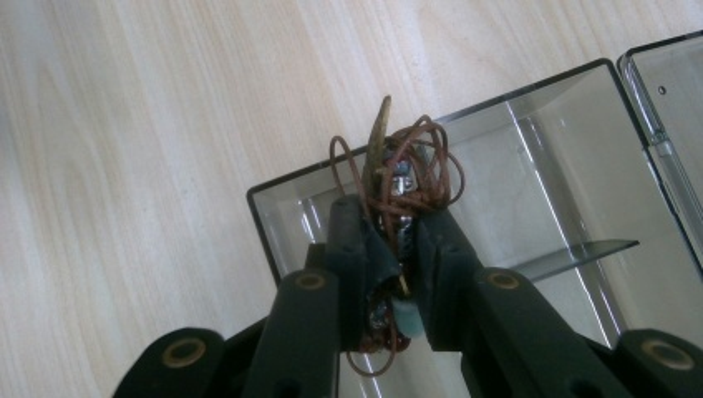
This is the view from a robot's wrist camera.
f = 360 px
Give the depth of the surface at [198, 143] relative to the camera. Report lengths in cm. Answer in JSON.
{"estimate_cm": 16.2}

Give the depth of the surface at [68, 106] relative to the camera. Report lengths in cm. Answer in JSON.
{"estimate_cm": 16.6}

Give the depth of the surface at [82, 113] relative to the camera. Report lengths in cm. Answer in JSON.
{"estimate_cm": 16.5}

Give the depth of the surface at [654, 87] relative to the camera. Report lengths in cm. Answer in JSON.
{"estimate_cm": 13.6}

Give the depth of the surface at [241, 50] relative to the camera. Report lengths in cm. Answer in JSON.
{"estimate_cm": 16.3}

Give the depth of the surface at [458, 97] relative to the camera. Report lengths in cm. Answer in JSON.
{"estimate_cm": 15.7}

